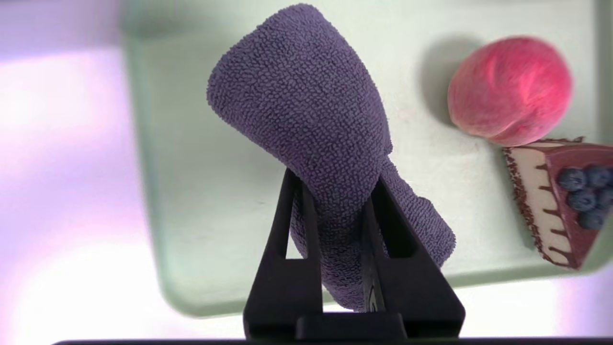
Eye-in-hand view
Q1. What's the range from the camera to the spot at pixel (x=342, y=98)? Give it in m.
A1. 0.097 m

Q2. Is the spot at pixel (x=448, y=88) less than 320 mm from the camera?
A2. yes

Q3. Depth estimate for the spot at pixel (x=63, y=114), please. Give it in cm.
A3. 24.8 cm

